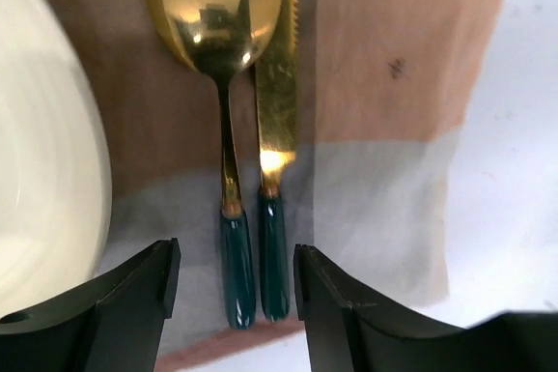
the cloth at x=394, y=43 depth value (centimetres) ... 13.0
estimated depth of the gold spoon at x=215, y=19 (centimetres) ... 10.8
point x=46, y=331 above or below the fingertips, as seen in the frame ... below
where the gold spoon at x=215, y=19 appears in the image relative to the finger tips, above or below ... above
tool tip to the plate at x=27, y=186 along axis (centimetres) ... 0.6
